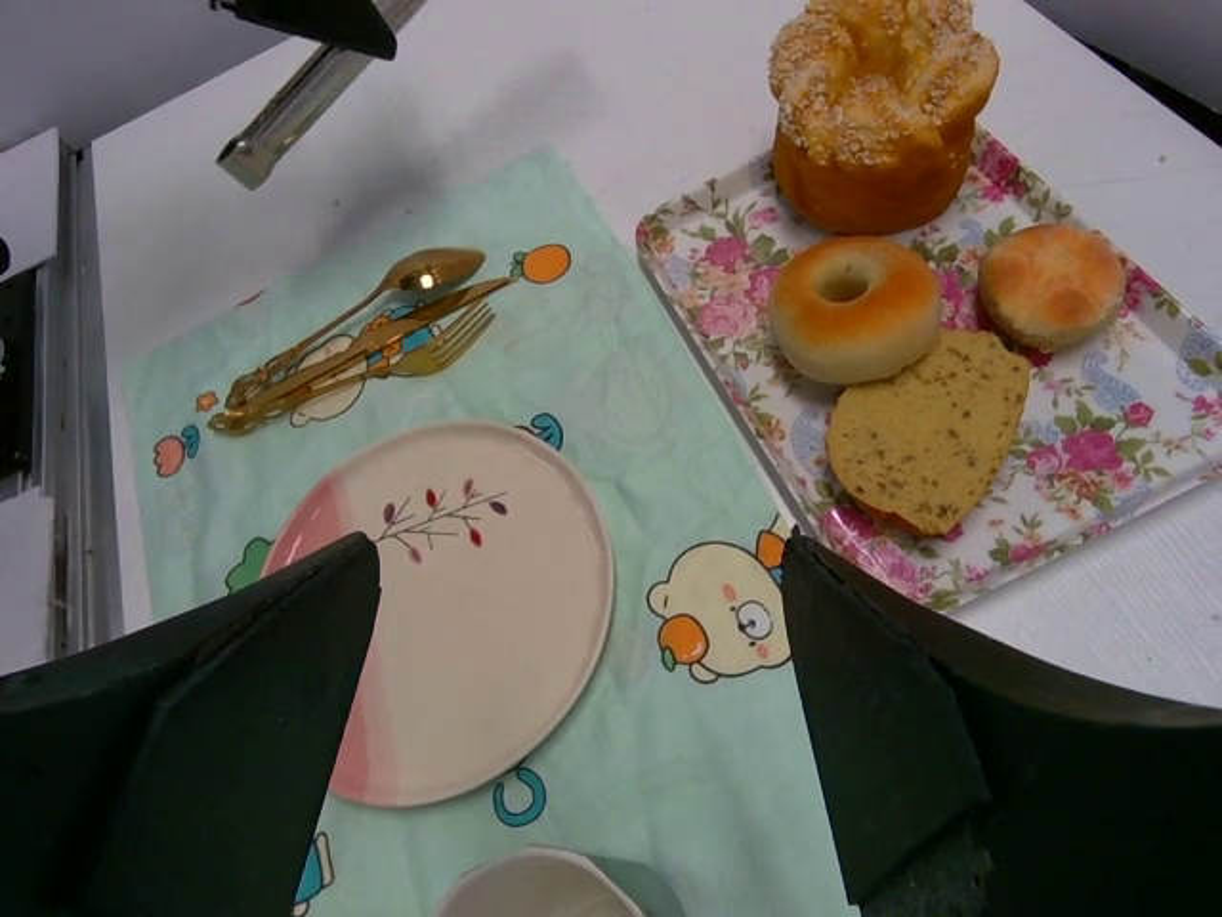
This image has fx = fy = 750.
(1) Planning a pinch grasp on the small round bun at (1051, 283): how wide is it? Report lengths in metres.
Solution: 0.064
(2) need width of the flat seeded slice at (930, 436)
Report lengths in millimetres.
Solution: 71
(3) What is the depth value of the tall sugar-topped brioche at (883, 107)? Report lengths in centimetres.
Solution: 36.9
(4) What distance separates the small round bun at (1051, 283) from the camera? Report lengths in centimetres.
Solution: 36.0
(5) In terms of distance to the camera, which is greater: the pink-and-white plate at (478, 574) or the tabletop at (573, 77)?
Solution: tabletop
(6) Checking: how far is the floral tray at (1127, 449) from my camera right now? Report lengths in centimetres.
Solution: 35.3
